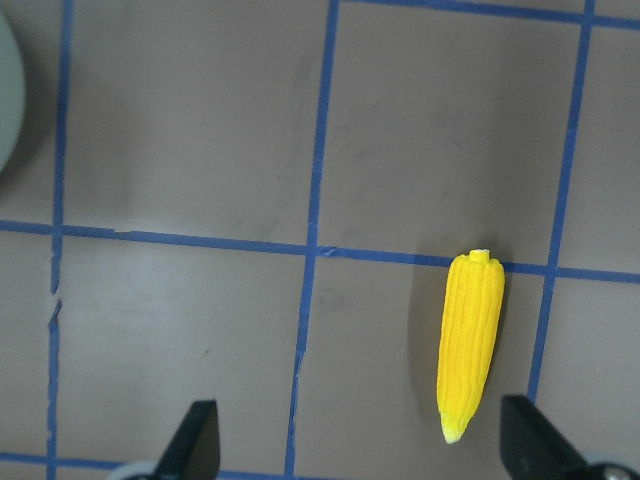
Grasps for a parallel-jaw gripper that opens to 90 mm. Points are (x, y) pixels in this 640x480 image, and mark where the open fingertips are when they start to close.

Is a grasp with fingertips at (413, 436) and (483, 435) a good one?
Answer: No

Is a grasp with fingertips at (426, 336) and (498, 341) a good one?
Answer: Yes

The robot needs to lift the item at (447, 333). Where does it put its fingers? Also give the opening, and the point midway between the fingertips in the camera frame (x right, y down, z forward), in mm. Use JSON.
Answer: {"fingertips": [[426, 341], [496, 346]], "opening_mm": 69, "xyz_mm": [135, 99, 447]}

